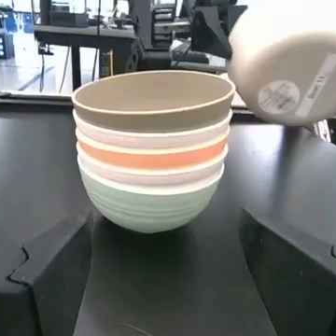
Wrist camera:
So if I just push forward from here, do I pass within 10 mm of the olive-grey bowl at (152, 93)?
no
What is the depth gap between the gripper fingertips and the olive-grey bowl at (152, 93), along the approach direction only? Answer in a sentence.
Depth-wise, along the approach, the olive-grey bowl at (152, 93) lies in front of the fingers by 258 mm.
